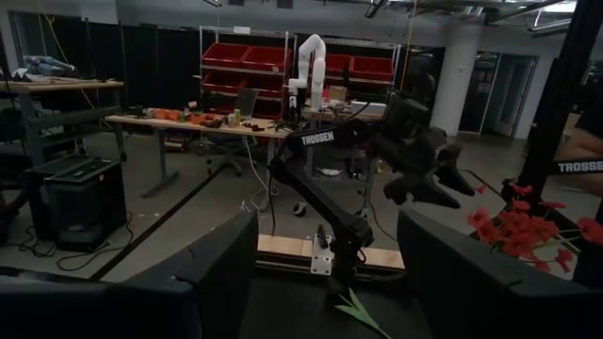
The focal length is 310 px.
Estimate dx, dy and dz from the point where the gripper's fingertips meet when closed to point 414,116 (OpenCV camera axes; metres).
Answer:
(0.201, -0.127, 0.472)

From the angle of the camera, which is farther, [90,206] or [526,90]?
[526,90]

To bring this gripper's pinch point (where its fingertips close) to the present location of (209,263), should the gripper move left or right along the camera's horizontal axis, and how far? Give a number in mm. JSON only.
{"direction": "left", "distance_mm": 31}

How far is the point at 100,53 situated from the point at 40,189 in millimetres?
3371

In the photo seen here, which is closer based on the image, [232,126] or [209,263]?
[209,263]

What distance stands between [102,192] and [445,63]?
18.381 feet

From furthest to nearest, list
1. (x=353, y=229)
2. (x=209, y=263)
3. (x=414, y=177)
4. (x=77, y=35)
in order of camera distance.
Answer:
1. (x=77, y=35)
2. (x=353, y=229)
3. (x=414, y=177)
4. (x=209, y=263)

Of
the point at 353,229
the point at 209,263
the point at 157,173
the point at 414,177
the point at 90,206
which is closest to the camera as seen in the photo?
the point at 209,263

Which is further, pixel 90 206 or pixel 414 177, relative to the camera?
pixel 90 206

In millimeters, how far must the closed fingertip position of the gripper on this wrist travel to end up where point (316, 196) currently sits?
661

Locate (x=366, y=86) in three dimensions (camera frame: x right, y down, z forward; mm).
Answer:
(981, -1360, 4773)

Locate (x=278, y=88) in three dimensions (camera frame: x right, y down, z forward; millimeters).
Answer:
(-382, -1297, 4662)

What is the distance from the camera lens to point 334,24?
16.911 ft

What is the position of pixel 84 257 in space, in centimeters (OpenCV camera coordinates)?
(-156.3, 60.4, 215.1)

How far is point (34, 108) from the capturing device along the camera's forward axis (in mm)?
2911

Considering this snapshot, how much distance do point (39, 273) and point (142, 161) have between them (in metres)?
2.476

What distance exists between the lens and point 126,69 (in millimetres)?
4607

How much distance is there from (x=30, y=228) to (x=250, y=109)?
2260 mm

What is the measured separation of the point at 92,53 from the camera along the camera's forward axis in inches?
180.81

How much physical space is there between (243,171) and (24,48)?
372.7 centimetres

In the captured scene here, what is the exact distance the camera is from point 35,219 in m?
2.199

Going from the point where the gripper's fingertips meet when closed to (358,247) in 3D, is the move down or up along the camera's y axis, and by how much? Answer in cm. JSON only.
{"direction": "down", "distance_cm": 15.6}

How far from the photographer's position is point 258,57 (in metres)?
4.690

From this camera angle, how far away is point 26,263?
204.2cm

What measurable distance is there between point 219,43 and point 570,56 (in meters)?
4.859

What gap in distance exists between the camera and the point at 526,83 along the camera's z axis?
5.541m

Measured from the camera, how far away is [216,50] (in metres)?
4.707
